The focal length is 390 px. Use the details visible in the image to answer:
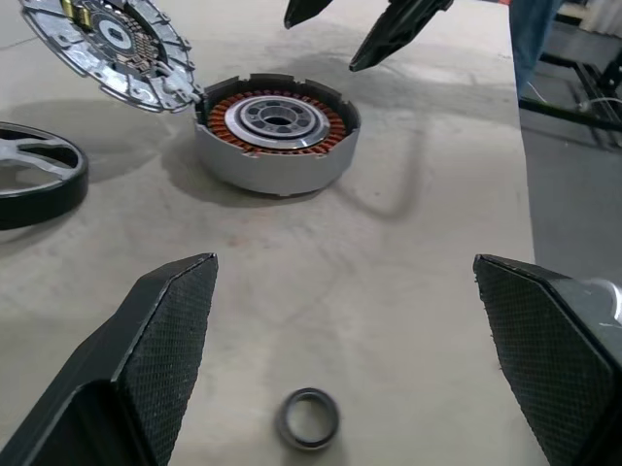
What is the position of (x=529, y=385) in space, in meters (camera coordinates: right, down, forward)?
(0.044, 0.031, 0.076)

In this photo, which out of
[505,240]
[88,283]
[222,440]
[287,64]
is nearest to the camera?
[222,440]

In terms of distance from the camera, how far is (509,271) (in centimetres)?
8.6

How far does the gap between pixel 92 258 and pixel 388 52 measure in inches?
7.21

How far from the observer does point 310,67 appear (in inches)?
12.81

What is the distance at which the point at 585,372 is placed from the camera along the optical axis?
6.1cm

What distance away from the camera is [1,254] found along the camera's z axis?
0.162 meters

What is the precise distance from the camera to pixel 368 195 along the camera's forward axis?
0.695 ft

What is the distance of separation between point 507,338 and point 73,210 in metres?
0.190

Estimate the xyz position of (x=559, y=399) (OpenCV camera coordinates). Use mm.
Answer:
(44, 29, 67)

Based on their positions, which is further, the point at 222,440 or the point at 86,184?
the point at 86,184

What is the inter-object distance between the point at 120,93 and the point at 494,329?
0.176m

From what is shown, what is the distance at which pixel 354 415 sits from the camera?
0.131m

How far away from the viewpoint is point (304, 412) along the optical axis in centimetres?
13.0

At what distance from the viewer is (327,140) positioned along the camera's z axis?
0.216 m

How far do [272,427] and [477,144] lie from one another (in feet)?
0.746

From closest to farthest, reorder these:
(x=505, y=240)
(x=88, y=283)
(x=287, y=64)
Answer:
(x=88, y=283) < (x=505, y=240) < (x=287, y=64)

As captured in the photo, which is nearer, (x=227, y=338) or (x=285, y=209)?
(x=227, y=338)

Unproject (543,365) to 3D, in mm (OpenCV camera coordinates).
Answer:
(44, 25, 71)

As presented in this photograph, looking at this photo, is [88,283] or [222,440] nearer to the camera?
[222,440]

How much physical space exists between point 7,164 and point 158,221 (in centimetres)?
8.8

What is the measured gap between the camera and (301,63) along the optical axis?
329 mm
